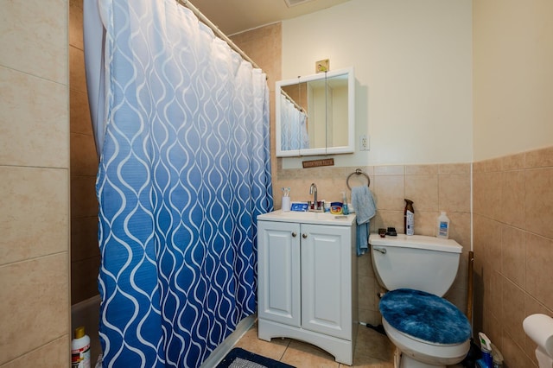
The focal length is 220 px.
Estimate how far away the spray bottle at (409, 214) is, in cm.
145.7
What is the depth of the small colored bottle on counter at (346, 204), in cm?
153.7
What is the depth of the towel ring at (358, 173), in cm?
161.5
